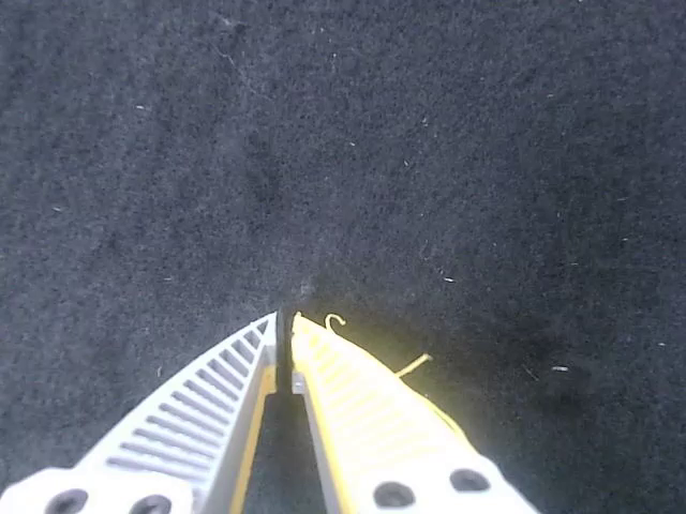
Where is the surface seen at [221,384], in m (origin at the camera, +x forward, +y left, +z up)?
(0.094, 0.021, -0.026)

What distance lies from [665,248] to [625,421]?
0.050 metres

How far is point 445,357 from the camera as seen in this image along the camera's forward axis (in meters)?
0.134

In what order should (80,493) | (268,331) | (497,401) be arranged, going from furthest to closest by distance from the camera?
(497,401)
(268,331)
(80,493)

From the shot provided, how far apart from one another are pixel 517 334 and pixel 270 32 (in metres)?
0.108

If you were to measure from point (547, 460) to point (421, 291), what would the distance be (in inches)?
2.29

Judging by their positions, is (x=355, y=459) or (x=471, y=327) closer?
(x=355, y=459)

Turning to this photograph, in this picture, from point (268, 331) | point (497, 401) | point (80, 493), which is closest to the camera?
point (80, 493)

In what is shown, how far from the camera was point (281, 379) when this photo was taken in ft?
0.426

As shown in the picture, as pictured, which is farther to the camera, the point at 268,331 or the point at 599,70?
the point at 599,70

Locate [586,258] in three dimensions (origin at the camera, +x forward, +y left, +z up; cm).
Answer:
(13.9, -7.2, -0.3)

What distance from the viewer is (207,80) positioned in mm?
134

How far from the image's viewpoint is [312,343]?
0.364 feet

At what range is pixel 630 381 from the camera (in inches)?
5.44

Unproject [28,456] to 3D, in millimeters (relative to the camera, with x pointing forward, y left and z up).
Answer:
(127, 79, -54)

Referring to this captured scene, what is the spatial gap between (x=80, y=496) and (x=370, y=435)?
4.3 centimetres

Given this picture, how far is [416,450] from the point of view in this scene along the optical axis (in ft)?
0.250

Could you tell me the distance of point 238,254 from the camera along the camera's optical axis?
0.432ft

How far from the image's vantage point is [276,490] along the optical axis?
0.129 metres

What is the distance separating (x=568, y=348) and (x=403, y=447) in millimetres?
82

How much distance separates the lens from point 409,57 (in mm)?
138

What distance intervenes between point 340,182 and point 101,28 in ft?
0.253

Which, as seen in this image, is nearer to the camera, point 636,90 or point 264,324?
point 264,324
